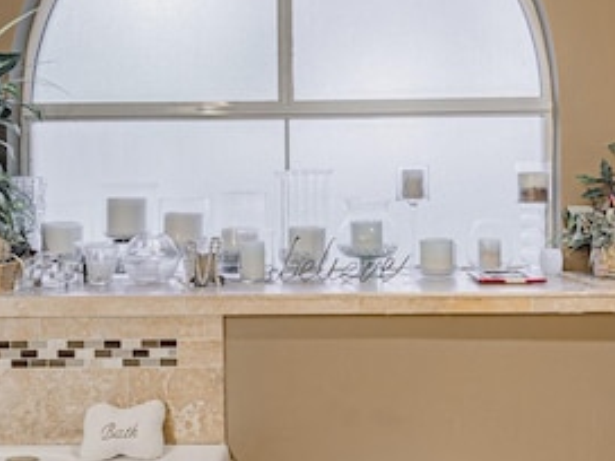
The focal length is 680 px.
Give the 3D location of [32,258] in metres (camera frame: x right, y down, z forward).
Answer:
(-0.85, 0.08, 2.15)

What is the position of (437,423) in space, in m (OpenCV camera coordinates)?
(0.36, 0.52, 1.86)

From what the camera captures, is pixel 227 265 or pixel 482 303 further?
pixel 227 265

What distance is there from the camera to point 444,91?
2.27 metres

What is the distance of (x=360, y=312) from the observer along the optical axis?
184 cm

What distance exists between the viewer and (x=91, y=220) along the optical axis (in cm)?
240

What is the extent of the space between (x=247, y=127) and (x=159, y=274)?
0.61 meters

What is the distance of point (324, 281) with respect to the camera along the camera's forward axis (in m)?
2.04

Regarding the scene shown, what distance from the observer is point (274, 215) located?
7.58ft

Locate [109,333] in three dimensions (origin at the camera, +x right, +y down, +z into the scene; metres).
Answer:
(-0.53, 0.27, 1.88)

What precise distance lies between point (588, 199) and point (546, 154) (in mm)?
222

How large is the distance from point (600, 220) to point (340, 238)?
82 cm

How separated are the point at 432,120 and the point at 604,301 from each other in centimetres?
84

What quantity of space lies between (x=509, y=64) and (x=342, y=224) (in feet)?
2.61

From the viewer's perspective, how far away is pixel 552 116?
2.24 meters

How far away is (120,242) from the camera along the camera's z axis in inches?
83.7

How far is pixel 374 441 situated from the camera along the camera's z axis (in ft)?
6.16

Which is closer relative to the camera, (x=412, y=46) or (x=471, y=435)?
(x=471, y=435)

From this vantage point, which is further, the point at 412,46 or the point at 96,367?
the point at 412,46

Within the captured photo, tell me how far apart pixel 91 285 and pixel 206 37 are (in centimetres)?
92

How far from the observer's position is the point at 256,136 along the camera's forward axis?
2.35 meters
